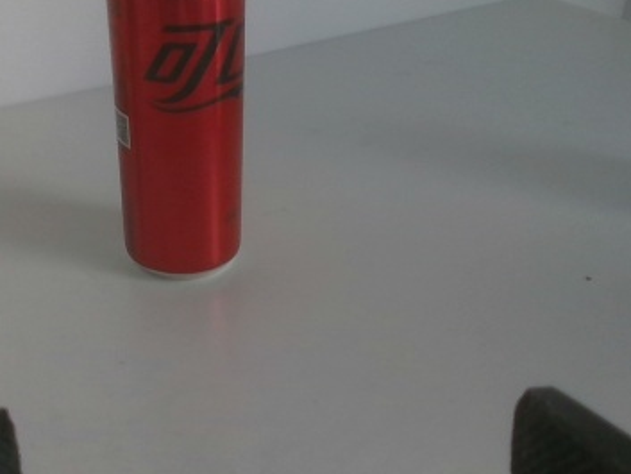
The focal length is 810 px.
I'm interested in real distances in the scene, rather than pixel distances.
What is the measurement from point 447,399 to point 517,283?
0.099 m

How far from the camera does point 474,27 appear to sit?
0.781 meters

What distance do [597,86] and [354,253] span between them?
33.0 centimetres

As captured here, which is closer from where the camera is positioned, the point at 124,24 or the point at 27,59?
the point at 124,24

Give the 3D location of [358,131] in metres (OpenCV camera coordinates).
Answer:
(0.029, -0.072, 0.558)

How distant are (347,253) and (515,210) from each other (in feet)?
0.365

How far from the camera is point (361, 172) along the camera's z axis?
504mm

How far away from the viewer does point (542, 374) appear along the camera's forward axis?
347 millimetres

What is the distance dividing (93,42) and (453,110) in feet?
0.855

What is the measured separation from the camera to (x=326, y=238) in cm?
43.2

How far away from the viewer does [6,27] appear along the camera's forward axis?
51.8 cm

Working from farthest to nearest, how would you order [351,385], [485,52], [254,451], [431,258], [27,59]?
1. [485,52]
2. [27,59]
3. [431,258]
4. [351,385]
5. [254,451]

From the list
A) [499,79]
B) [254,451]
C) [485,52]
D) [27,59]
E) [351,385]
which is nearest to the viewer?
[254,451]

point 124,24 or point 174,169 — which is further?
point 174,169

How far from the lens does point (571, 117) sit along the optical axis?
23.62 inches

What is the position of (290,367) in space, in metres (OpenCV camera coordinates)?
(-0.010, 0.055, 0.339)

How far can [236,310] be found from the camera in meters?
0.371

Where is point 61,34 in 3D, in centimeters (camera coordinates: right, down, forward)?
(-17.3, -13.8, 54.3)

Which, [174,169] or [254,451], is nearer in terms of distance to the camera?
[254,451]

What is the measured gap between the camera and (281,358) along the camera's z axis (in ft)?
1.125

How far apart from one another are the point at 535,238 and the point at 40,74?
34.1 centimetres

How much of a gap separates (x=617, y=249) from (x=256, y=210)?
192 millimetres

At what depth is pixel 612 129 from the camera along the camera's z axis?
581 millimetres
